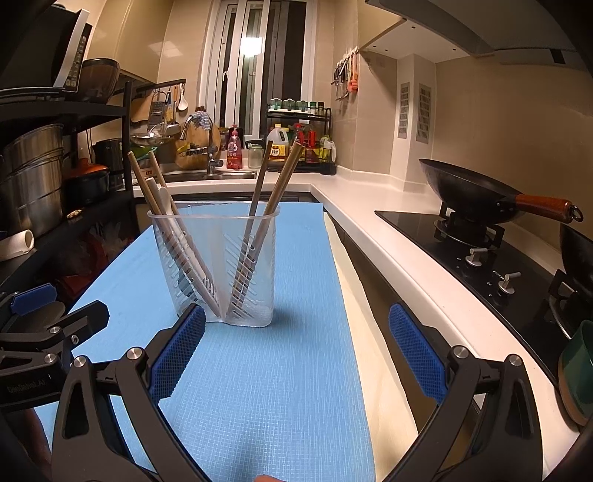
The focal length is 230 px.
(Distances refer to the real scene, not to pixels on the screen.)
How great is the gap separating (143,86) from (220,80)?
561 millimetres

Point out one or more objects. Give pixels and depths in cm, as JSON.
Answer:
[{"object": "wok", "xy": [471, 193], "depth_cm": 35.7}]

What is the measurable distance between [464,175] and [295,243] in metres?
0.586

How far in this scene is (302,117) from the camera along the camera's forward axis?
123.9 cm

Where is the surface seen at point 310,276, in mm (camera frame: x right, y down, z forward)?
(27, 59, 405)

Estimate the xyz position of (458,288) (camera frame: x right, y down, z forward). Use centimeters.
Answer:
(25.2, 7.1, 28.1)

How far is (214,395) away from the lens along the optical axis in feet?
0.610

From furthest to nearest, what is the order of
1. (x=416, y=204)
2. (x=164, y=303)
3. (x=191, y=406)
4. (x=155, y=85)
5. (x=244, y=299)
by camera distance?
(x=155, y=85) → (x=416, y=204) → (x=164, y=303) → (x=244, y=299) → (x=191, y=406)

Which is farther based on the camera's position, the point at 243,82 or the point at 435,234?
the point at 243,82

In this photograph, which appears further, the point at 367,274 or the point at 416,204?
the point at 416,204

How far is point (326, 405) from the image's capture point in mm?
186

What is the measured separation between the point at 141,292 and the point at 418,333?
1.302 feet

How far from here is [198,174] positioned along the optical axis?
1.226 meters

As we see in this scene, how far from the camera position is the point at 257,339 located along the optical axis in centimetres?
26.7

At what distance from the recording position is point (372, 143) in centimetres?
100.8

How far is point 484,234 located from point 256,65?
1620 millimetres

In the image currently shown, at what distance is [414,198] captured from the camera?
2.789 feet

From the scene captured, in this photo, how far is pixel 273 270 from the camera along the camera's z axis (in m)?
0.266
